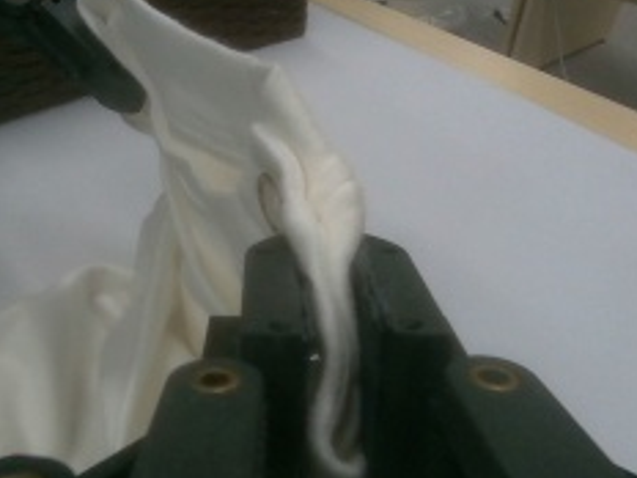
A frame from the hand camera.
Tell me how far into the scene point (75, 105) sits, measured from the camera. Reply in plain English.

Approximately 18.0 inches.

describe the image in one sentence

A close-up wrist view of dark gripper fingers pinching a fold of cream-white fabric above a white tabletop with a light wood edge, with another dark gripper at the upper left and a dark brown woven-looking object behind.

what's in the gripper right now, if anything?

A fold of cream-white fabric

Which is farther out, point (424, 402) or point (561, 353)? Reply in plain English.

Point (561, 353) lies farther out.

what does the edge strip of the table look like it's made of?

Light-coloured wood

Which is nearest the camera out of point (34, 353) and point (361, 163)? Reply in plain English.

Point (34, 353) is the nearer one.

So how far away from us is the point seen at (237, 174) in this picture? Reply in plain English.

Estimated at 5.6 inches.

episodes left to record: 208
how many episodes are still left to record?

208 episodes

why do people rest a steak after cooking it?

Resting helps the meat hold on to its juices when it's cut.

